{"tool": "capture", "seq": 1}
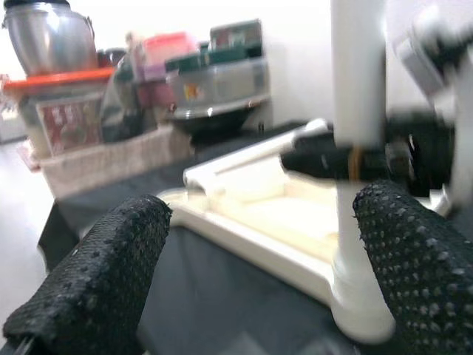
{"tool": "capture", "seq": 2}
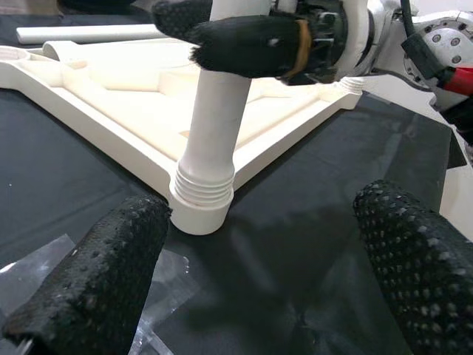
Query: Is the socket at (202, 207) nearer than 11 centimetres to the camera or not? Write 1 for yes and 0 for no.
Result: 0
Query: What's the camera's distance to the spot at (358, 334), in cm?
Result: 21.7 centimetres
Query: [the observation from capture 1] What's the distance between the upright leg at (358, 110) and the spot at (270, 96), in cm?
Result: 84.7 centimetres
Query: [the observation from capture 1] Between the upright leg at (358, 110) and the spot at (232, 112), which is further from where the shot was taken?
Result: the spot at (232, 112)
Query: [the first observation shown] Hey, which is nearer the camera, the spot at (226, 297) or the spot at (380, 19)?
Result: the spot at (380, 19)
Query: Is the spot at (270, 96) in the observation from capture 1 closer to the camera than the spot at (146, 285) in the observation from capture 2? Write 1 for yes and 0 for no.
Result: 0
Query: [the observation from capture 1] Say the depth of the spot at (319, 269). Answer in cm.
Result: 32.2 centimetres
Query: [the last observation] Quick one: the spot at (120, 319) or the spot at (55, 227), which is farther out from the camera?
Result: the spot at (55, 227)
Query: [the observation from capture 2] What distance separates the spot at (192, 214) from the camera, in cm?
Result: 24.1 centimetres
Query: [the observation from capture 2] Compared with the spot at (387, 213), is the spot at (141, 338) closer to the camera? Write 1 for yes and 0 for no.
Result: 0
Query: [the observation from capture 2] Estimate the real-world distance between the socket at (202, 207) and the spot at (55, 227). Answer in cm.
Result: 11.5 centimetres
